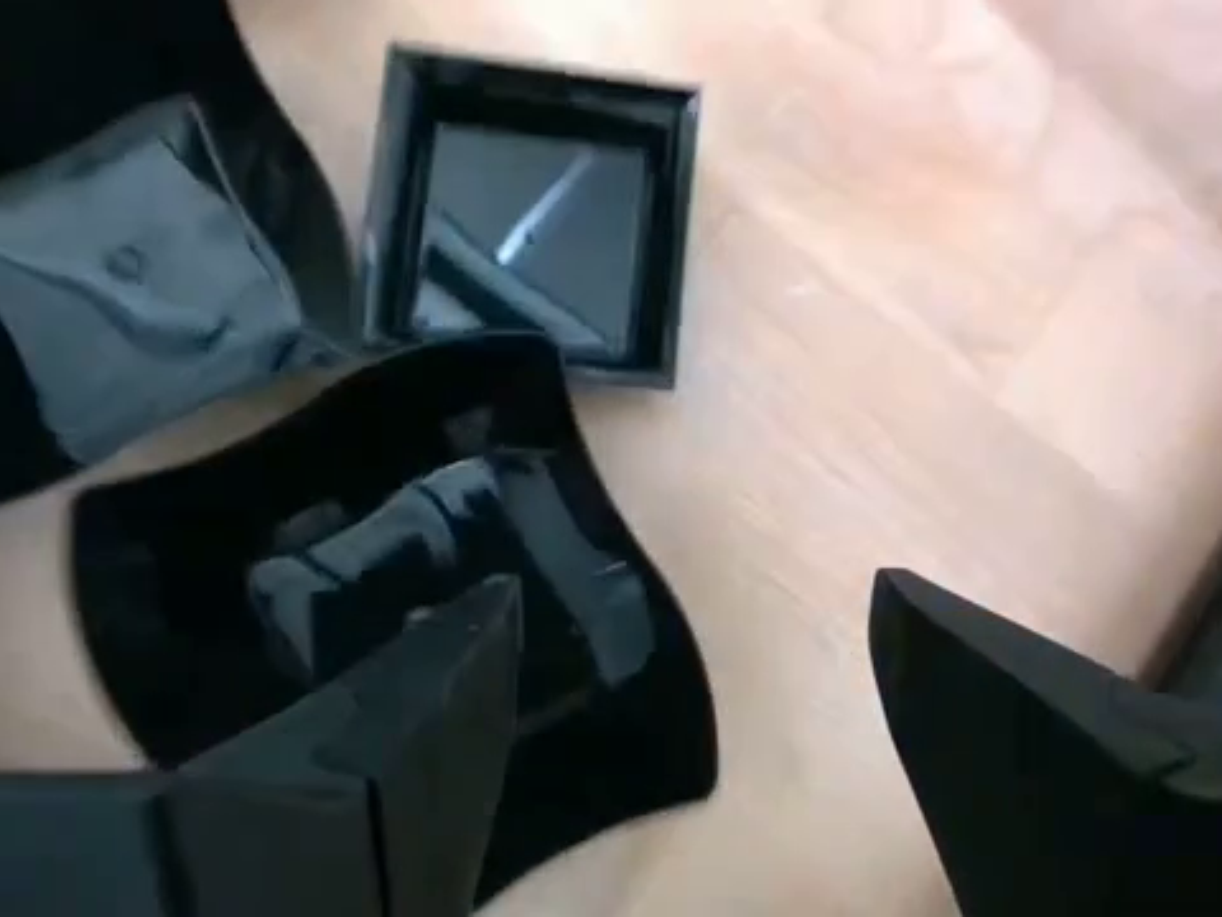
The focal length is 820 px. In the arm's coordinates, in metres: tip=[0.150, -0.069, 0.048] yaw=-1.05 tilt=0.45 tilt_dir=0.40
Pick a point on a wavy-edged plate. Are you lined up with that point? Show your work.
Wavy-edged plate: at (403, 599)
Going straight down, the gripper lands at: (645, 577)
Error right in the picture ≈ -0.047 m
Error up in the picture ≈ -0.004 m
Picture right, in the arm's axes = (cos(yaw), sin(yaw)) = (cos(-1.05), sin(-1.05)) = (0.498, -0.867)
Picture up, in the arm's axes = (-sin(yaw), cos(yaw)) = (0.867, 0.498)
Move = error right · picture right + error up · picture up = -0.047 · (0.498, -0.867) + (-0.004) · (0.867, 0.498) = (-0.027, 0.039) m
Target = tip + move = (0.150, -0.069) + (-0.027, 0.039) = (0.123, -0.030) m
Distance to move = √((-0.027)² + 0.039²) = 0.047 m
Lined up (within 0.02 m)? 0.047 ≥ 0.02, so no
